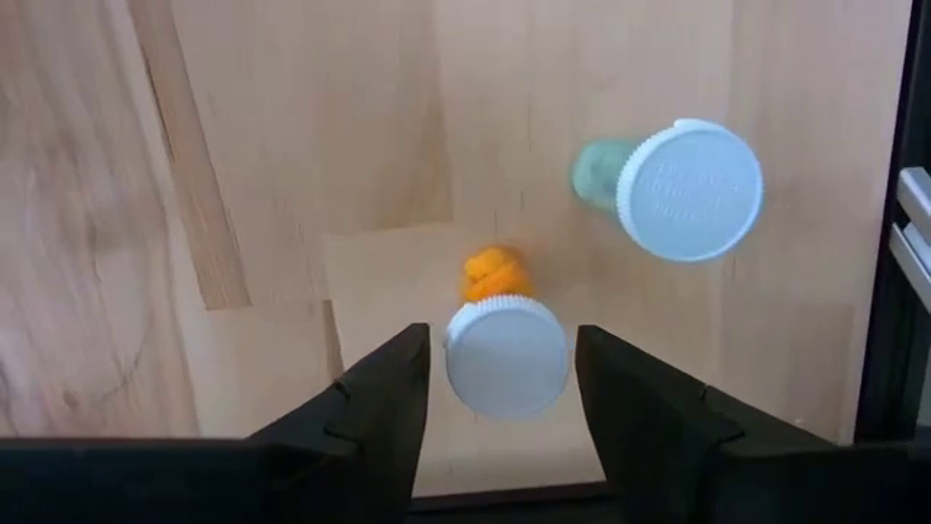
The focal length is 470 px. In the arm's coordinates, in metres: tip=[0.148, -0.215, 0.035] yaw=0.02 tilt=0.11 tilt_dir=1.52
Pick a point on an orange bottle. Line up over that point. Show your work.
Orange bottle: at (495, 277)
Going straight down, the gripper lands at: (511, 347)
Error right in the picture: about -0.002 m
Error up in the picture: about 0.006 m
Picture right, in the arm's axes = (cos(yaw), sin(yaw)) = (cos(0.02), sin(0.02)) = (1.000, 0.020)
Picture up, in the arm's axes = (-sin(yaw), cos(yaw)) = (-0.020, 1.000)
Move = error right * picture right + error up * picture up = -0.002 * (1.000, 0.020) + 0.006 * (-0.020, 1.000) = (-0.002, 0.006) m
New position = tip + move = (0.148, -0.215) + (-0.002, 0.006) = (0.146, -0.209) m
Length of the move = sqrt((-0.002)^2 + 0.006^2) = 0.006 m
Already lined up (within 0.02 m)? 0.006 < 0.02, so yes
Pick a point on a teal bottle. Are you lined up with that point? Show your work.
Teal bottle: at (669, 189)
Going straight down, the gripper lands at: (511, 347)
Error right in the picture: about 0.029 m
Error up in the picture: about 0.037 m
Picture right, in the arm's axes = (cos(yaw), sin(yaw)) = (cos(0.02), sin(0.02)) = (1.000, 0.020)
Picture up, in the arm's axes = (-sin(yaw), cos(yaw)) = (-0.020, 1.000)
Move = error right * picture right + error up * picture up = 0.029 * (1.000, 0.020) + 0.037 * (-0.020, 1.000) = (0.028, 0.038) m
New position = tip + move = (0.148, -0.215) + (0.028, 0.038) = (0.176, -0.177) m
Length of the move = sqrt(0.028^2 + 0.038^2) = 0.047 m
Lined up (within 0.02 m)? 0.047 >= 0.02, so no
